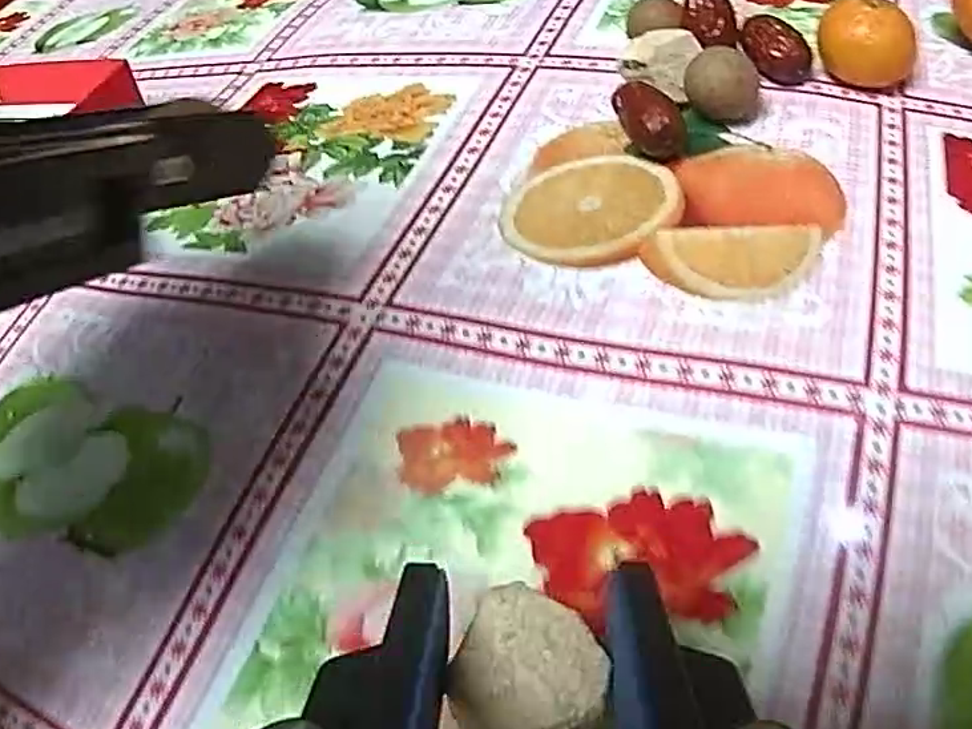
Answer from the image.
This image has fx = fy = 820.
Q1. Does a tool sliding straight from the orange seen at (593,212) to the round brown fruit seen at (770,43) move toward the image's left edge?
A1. No.

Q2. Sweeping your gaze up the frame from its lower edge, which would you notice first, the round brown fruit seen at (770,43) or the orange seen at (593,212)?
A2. The orange.

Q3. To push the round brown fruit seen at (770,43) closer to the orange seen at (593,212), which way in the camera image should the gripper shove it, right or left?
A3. Left.

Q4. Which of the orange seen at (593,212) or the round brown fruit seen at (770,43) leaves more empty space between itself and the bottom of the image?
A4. The round brown fruit.

